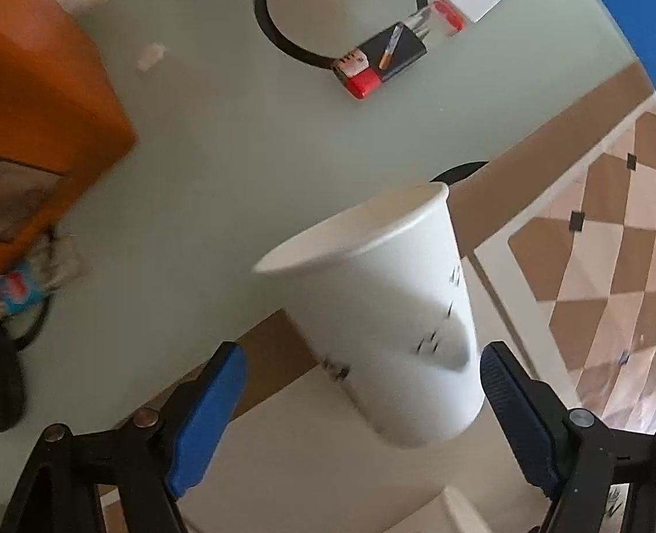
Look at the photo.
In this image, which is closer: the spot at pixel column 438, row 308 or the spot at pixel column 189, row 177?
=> spot at pixel column 438, row 308
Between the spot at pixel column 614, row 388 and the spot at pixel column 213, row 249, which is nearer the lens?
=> spot at pixel column 213, row 249
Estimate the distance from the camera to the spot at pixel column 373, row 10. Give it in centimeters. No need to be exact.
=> 15
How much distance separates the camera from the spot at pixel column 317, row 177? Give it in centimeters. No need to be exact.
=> 16
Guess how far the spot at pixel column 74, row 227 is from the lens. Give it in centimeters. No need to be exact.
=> 15
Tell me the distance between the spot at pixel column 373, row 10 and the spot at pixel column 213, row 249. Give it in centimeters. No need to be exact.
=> 15
